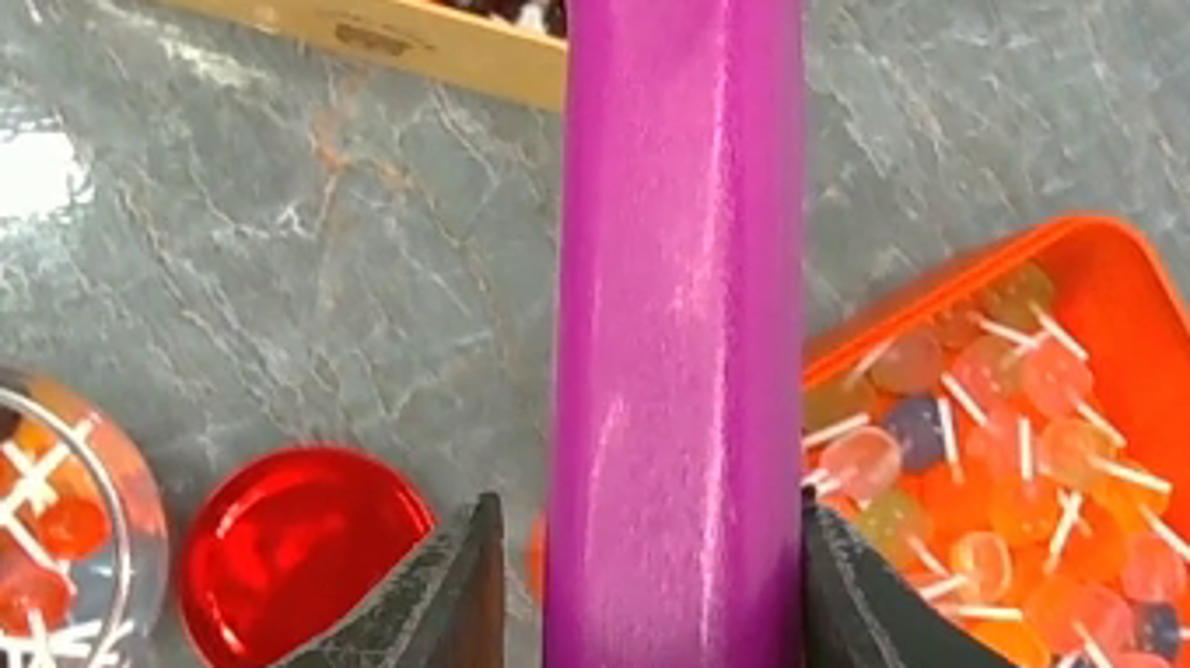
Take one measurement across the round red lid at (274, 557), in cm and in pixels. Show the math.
Actual size ~ 6.1 cm
Edge pixels: (191, 627), (384, 466)
Size in the image = sqrt((384 - 191)**2 + (627 - 466)**2) = 251 px
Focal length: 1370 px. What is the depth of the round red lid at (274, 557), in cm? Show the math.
Distance = focal length * actual size / size in the image = 1370 * 6.1 / 251 = 33.3 cm
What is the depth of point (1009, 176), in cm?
43.1
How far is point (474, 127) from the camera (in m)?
0.376
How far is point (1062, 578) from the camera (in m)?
0.409
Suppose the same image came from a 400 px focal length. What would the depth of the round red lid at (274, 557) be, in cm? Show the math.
Distance = focal length * actual size / size in the image = 400 * 6.1 / 251 = 9.7 cm
